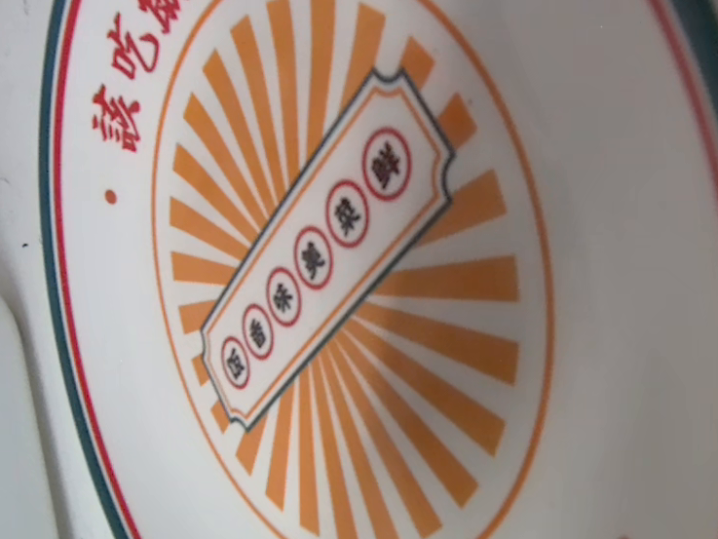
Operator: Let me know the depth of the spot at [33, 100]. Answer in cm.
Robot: 22.8
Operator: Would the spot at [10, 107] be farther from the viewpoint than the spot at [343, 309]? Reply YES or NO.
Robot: YES
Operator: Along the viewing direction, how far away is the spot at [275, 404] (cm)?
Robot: 14.0
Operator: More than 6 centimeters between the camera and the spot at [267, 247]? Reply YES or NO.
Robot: YES
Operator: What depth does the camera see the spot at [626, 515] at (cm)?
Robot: 7.6
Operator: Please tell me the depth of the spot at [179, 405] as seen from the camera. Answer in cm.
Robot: 16.9
